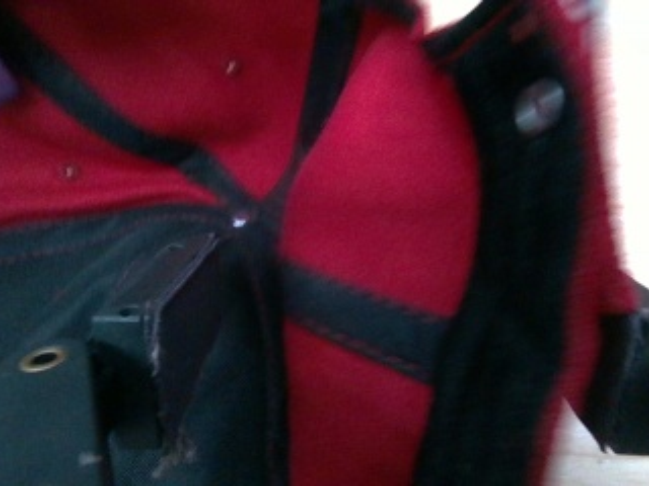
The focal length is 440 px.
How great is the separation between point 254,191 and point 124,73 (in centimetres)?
5.7

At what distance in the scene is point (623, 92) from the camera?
0.192m

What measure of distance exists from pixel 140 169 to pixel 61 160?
0.026m

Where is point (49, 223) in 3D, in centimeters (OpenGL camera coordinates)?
(-9.3, 0.7, -14.9)

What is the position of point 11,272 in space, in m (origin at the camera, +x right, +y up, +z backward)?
(-0.101, -0.010, -0.141)

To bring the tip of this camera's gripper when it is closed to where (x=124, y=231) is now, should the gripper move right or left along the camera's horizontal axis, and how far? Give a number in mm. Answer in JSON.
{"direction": "left", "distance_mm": 76}

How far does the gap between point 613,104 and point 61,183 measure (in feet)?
0.729

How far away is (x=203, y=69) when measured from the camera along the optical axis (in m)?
0.146

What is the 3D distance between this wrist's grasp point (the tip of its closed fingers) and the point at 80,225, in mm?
100

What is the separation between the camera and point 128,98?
147 mm

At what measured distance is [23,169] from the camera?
0.487 ft

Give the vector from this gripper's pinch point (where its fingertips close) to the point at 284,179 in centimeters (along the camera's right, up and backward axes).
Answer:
(-2.3, 2.9, -4.5)

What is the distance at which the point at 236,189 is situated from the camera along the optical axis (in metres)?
0.158

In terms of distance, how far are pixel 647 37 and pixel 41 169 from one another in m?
0.268

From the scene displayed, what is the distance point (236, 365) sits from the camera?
127mm

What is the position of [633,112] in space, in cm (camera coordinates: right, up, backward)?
(13.1, 5.6, -18.6)

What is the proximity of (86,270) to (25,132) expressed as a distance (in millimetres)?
53

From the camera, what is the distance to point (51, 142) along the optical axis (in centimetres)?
15.1

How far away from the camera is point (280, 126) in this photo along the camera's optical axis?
0.525 feet

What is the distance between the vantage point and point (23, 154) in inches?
5.85

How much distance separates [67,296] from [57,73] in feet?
0.243
